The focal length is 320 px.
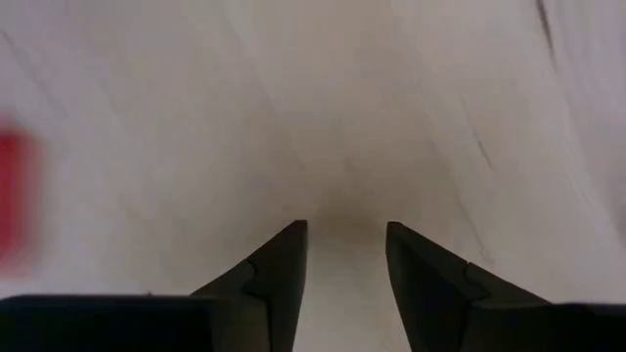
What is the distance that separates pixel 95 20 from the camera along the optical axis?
0.104 meters

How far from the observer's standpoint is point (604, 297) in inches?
4.71

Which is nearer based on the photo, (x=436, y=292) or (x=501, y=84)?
(x=436, y=292)

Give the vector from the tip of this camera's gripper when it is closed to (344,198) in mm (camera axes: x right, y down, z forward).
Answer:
(0, -12, 3)

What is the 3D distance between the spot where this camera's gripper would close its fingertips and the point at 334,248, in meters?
0.008

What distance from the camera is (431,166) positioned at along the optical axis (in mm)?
112

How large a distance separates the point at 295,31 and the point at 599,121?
11.3cm

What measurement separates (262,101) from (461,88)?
0.227 feet

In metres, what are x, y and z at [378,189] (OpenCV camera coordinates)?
(0.022, 0.004, 0.112)

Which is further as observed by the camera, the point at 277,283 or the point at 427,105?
the point at 427,105

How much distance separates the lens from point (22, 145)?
105 millimetres

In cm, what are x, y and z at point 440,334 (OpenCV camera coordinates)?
(2.7, 3.4, 6.8)

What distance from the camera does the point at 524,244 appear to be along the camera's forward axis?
116 millimetres

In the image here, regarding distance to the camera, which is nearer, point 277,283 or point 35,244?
point 277,283

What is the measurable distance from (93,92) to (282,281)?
0.093 metres

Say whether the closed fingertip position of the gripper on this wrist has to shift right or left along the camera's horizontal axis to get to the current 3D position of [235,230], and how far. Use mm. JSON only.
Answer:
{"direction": "left", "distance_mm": 39}

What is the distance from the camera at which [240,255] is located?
11.3cm

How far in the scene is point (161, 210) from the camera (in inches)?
4.34

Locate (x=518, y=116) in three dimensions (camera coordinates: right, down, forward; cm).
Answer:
(7.2, -2.2, 11.2)

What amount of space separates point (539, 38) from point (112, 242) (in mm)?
166

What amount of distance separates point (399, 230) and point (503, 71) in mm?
68

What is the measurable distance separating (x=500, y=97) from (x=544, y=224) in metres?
0.050

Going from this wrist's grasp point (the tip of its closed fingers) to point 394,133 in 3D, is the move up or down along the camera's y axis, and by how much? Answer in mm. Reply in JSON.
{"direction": "up", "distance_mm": 35}

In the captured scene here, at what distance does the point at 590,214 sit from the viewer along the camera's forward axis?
0.116 m

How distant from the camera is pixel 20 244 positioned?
0.107m
